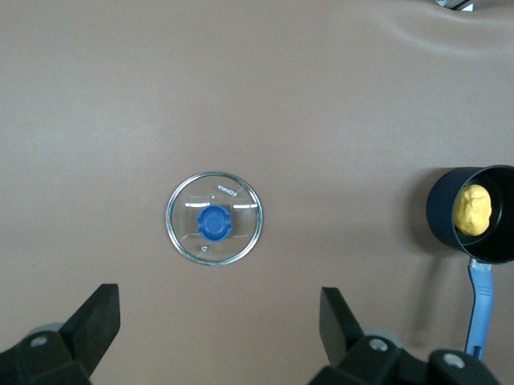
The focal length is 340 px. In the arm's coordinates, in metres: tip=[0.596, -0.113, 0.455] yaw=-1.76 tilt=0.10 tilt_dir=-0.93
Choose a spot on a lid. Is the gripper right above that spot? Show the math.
Lid: pixel (214, 212)
Where the gripper would land: (219, 212)
Error right in the image ≈ -0.007 m
Error up in the image ≈ 0.000 m
Image right, in the arm's axes = (cos(yaw), sin(yaw)) = (cos(-1.76), sin(-1.76)) = (-0.188, -0.982)
Image up, in the arm's axes = (-sin(yaw), cos(yaw)) = (0.982, -0.188)
Move = error right × image right + error up × image up = -0.007 × (-0.188, -0.982) + 0.000 × (0.982, -0.188) = (0.001, 0.007) m
Goal = tip + move = (0.596, -0.113) + (0.001, 0.007) = (0.597, -0.106) m
Distance to move = √(0.001² + 0.007²) = 0.007 m
Lined up (within 0.02 m)? 0.007 < 0.02, so yes
